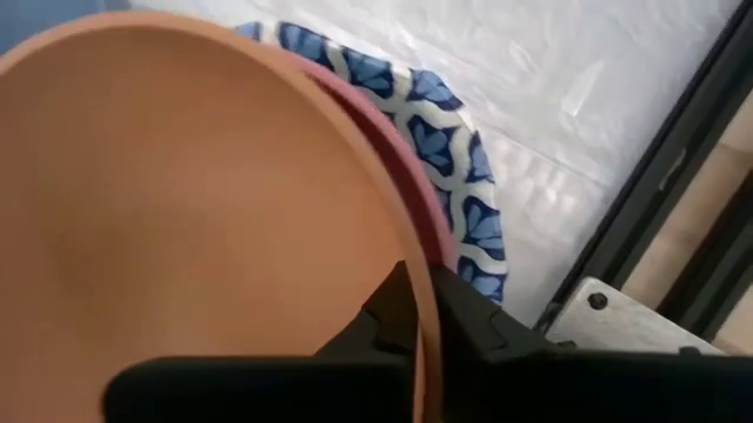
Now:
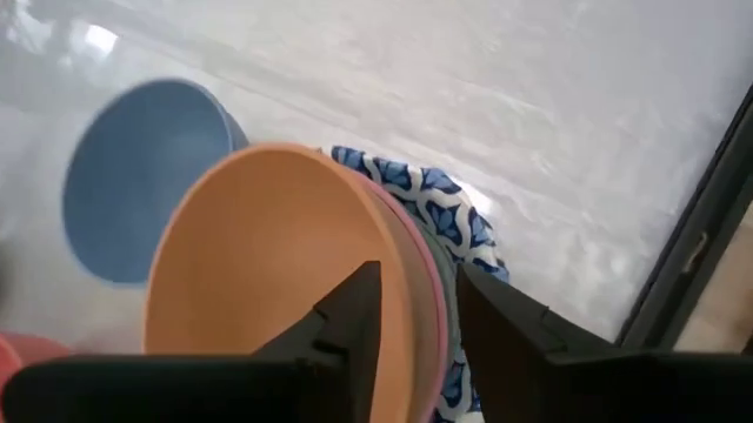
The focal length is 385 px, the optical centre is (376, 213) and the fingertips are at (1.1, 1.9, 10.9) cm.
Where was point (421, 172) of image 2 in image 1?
[411, 75]
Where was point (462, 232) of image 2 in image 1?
[457, 162]
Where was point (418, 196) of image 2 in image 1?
[400, 108]
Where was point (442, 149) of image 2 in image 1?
[402, 30]
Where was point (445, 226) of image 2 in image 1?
[431, 150]
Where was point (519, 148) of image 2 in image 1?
[496, 37]
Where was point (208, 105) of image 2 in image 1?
out of view
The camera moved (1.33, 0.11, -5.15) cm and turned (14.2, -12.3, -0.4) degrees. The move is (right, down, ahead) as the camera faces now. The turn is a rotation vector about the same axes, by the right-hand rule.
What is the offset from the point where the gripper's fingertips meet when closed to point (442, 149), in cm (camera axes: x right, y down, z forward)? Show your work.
Same point in image 1: (402, 30)
Lens distortion: small
Without the rotation = (402, 30) rotated by (-14.2, 12.3, 0.4) degrees = (483, 133)
Parallax in x = 483 - 442 = 41 px
Pixels from centre = 483 - 376 = 107 px
Depth = (focal length × move right - pixels from centre × move ahead) / parallax = (385 × 1.33 - 107 × (-5.15)) / 41 = (512.05 - (-551.05)) / 41 = 1063.1 / 41 = 25.9 cm
Right of the camera = (x - centre x) × depth / focal length = (442 - 376) × 25.9 / 385 = 4.4 cm
Down from the camera = (y - centre y) × depth / focal length = (149 - 213) × 25.9 / 385 = -4.3 cm
Offset = (right, down, depth) - fingertips = (4.4, -4.3, 25.9) - (1.1, 1.9, 10.9) = (3.3, -6.2, 15.0) cm
Between the fingers? no
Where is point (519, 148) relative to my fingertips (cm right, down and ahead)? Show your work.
Same point in image 1: (496, 37)
Lens distortion: small
Without the rotation = (496, 37) rotated by (-14.2, 12.3, 0.4) degrees = (582, 133)
Parallax in x = 582 - 519 = 63 px
Pixels from centre = 582 - 376 = 206 px
Depth = (focal length × move right - pixels from centre × move ahead) / parallax = (385 × 1.33 - 206 × (-5.15)) / 63 = (512.05 - (-1060.9)) / 63 = 1572.95 / 63 = 25.0 cm
Right of the camera = (x - centre x) × depth / focal length = (519 - 376) × 25.0 / 385 = 9.3 cm
Down from the camera = (y - centre y) × depth / focal length = (148 - 213) × 25.0 / 385 = -4.2 cm
Offset = (right, down, depth) - fingertips = (9.3, -4.2, 25.0) - (1.1, 1.9, 10.9) = (8.2, -6.1, 14.1) cm
Between the fingers? no
